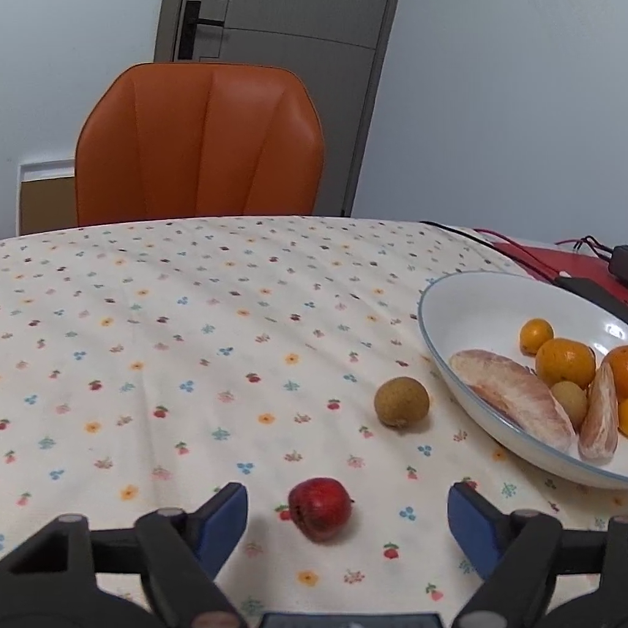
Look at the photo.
When the plate at (483,310) is moved to the small dark red fruit at (319,503), does it go right or left in the photo?
Left
If the gripper fingers can only open to 5 centimeters, is the small dark red fruit at (319,503) too wide to fit between them? (yes/no)
No
The plate at (483,310) is the goal: which vertical direction on screen gets the small dark red fruit at (319,503) there?
Up
If the robot picked up the plate at (483,310) and carried it to the small dark red fruit at (319,503), would that object end up farther from the camera or closer to it than where it started?
Closer
